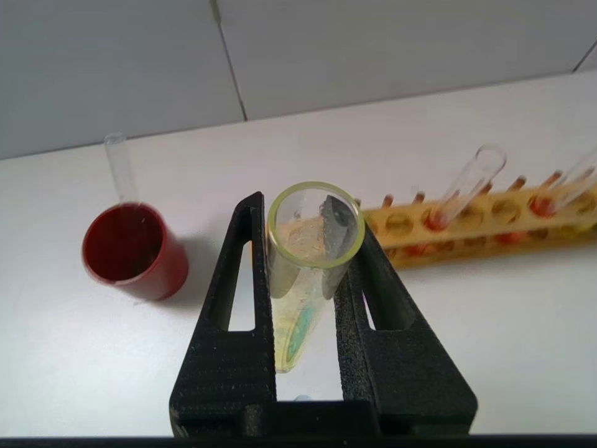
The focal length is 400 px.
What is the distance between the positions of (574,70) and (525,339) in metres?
0.334

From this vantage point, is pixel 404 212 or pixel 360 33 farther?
pixel 360 33

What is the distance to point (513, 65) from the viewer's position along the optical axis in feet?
1.589

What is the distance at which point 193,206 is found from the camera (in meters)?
0.472

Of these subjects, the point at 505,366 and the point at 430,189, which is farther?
the point at 430,189

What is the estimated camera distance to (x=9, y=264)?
1.486ft

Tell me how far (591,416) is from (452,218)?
0.215 meters

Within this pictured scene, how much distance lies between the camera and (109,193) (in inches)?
19.17

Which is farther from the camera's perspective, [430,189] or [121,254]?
[430,189]

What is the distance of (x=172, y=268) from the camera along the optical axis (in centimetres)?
38.3

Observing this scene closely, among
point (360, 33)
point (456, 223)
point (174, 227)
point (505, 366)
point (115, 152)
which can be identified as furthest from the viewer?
point (115, 152)

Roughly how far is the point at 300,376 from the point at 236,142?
11.42 inches

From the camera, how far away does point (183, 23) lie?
0.369m

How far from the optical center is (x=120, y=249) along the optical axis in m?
0.410

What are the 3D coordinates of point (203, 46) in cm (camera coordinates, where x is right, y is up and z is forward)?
(-9.7, 18.0, 39.8)

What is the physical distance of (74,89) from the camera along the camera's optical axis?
16.71 inches

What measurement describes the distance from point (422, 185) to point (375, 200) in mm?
56

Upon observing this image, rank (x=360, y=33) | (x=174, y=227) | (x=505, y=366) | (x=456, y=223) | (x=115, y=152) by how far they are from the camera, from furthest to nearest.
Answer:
(x=115, y=152) > (x=174, y=227) > (x=360, y=33) > (x=505, y=366) > (x=456, y=223)

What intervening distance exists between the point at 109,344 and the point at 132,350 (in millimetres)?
28

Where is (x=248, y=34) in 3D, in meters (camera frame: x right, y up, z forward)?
(-0.050, 0.188, 0.392)

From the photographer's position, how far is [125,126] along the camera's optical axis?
1.623 ft

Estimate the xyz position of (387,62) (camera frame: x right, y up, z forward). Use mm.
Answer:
(97, 179, 452)

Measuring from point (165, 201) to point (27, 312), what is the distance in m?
0.200
